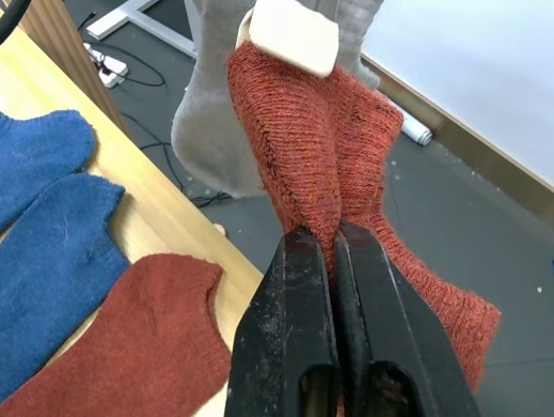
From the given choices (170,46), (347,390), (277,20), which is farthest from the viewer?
(170,46)

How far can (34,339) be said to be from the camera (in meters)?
0.253

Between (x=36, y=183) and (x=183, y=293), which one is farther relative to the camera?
(x=36, y=183)

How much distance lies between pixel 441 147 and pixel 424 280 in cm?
104.9

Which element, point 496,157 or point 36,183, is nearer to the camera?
point 36,183

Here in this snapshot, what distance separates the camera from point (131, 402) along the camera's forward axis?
237 mm

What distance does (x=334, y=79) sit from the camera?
0.375ft

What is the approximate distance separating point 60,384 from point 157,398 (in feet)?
0.178

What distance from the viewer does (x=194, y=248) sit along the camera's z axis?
28.4 centimetres

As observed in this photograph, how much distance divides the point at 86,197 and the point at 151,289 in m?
0.085

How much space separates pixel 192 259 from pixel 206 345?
5.5cm

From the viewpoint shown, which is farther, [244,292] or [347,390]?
[244,292]

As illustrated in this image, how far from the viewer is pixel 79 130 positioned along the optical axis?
12.89 inches

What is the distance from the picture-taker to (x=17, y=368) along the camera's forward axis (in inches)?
9.64

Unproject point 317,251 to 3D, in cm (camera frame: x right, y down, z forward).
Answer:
(0.8, 0.9, 8.4)

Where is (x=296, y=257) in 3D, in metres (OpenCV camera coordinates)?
(0.004, 0.009, 0.081)

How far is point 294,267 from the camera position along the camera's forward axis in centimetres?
7.7

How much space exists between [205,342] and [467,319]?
7.03 inches

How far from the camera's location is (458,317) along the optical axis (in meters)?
0.106

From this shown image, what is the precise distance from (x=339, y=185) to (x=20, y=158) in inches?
11.58

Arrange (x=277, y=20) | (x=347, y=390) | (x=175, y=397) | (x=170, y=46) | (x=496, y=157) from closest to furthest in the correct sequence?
(x=347, y=390) < (x=277, y=20) < (x=175, y=397) < (x=496, y=157) < (x=170, y=46)

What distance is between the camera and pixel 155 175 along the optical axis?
0.313m

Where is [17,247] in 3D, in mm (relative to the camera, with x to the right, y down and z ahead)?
(-173, 26, 281)
